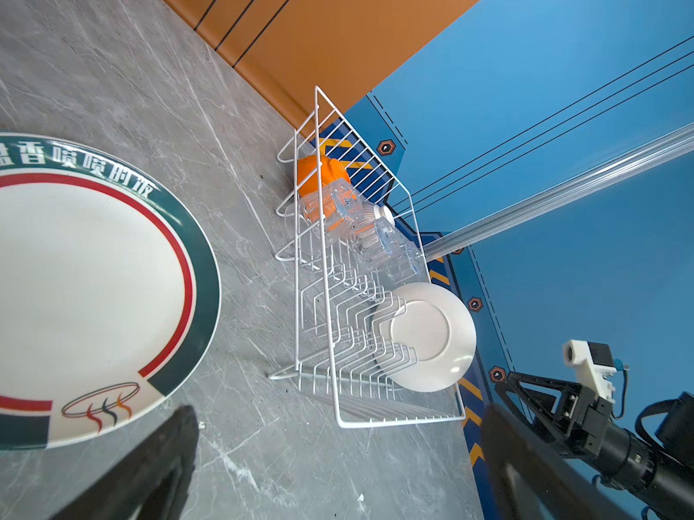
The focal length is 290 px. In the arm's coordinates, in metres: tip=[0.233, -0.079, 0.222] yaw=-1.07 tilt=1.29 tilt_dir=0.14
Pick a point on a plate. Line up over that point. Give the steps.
Plate: at (79, 275)
Going straight down, the gripper lands at: (90, 463)
Offset right in the picture ≈ -0.059 m
Offset up in the picture ≈ 0.110 m
Picture right, in the arm's axes = (cos(yaw), sin(yaw)) = (cos(-1.07), sin(-1.07)) = (0.480, -0.877)
Picture up, in the arm's axes = (-sin(yaw), cos(yaw)) = (0.877, 0.480)
Move = offset right × picture right + offset up × picture up = -0.059 × (0.480, -0.877) + 0.110 × (0.877, 0.480) = (0.068, 0.105) m
New position = tip + move = (0.233, -0.079) + (0.068, 0.105) = (0.301, 0.026) m
Length of the move = √(0.068² + 0.105²) = 0.125 m
Lined up to begin with (within 0.02 m)? 0.125 ≥ 0.02, so no
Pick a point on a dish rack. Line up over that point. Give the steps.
Dish rack: at (353, 381)
Going straight down, the gripper lands at: (90, 463)
Offset right in the picture ≈ 0.301 m
Offset up in the picture ≈ 0.113 m
Picture right, in the arm's axes = (cos(yaw), sin(yaw)) = (cos(-1.07), sin(-1.07)) = (0.480, -0.877)
Picture up, in the arm's axes = (-sin(yaw), cos(yaw)) = (0.877, 0.480)
Move = offset right × picture right + offset up × picture up = 0.301 × (0.480, -0.877) + 0.113 × (0.877, 0.480) = (0.244, -0.210) m
New position = tip + move = (0.233, -0.079) + (0.244, -0.210) = (0.477, -0.289) m
Length of the move = √(0.244² + (-0.210)²) = 0.322 m
Lined up to begin with (within 0.02 m)? 0.322 ≥ 0.02, so no
